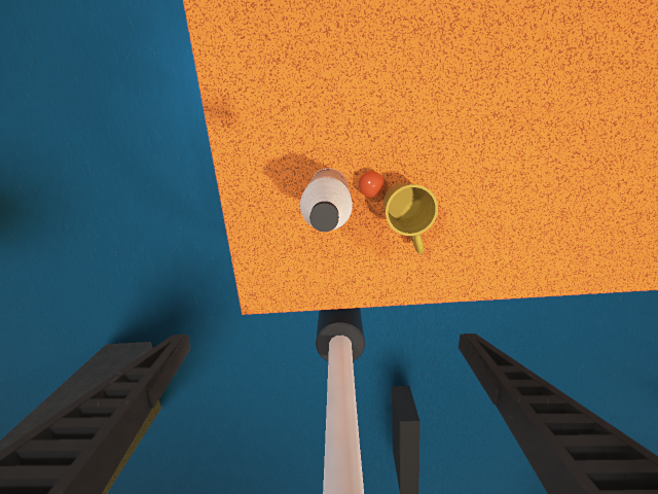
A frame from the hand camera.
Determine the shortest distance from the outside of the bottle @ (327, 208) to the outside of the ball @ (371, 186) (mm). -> Around 15 mm
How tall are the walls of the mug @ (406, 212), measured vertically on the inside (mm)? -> Around 62 mm
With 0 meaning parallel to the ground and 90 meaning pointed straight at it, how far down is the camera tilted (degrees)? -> Around 71 deg
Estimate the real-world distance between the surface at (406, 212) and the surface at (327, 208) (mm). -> Around 232 mm
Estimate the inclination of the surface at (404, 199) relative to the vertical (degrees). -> Around 90 deg
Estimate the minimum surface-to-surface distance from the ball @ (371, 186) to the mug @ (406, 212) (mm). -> Around 9 mm
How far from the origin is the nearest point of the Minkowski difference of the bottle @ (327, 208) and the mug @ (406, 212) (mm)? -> Around 52 mm
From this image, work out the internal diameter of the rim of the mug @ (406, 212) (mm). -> Around 66 mm
